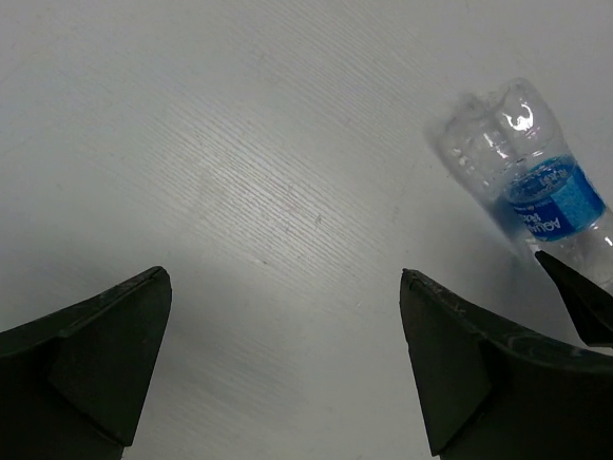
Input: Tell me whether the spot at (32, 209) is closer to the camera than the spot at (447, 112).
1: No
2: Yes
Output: 2
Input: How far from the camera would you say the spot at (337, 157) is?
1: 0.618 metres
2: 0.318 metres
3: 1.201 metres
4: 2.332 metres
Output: 2
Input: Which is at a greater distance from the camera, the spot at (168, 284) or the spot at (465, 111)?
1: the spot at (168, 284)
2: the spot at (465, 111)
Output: 2
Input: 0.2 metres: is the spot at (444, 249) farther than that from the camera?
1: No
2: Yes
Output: 2
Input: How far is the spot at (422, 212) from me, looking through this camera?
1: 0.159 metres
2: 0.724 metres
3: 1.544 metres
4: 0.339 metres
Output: 4
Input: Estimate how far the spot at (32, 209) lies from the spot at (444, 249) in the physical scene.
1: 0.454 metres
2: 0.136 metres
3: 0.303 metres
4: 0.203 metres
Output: 3
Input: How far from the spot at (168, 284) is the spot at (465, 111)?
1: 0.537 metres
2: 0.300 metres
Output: 2
